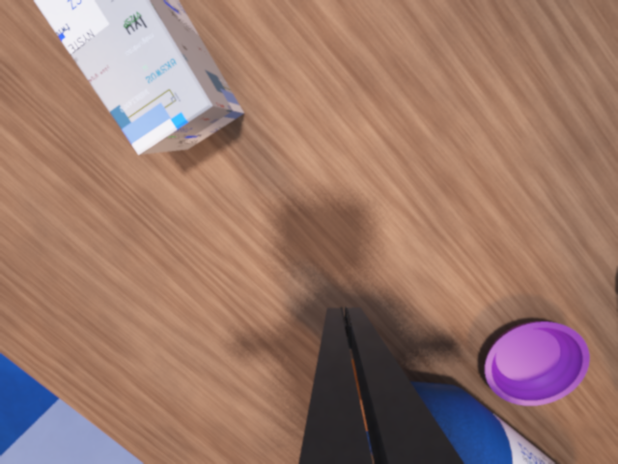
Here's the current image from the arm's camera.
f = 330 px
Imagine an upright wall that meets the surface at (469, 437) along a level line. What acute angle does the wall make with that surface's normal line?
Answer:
62 degrees.
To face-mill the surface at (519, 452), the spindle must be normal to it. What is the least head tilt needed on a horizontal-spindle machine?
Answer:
17 degrees.
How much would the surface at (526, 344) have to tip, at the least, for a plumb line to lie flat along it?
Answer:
90 degrees.
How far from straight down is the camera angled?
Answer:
17 degrees.
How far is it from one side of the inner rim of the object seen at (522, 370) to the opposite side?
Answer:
4cm.
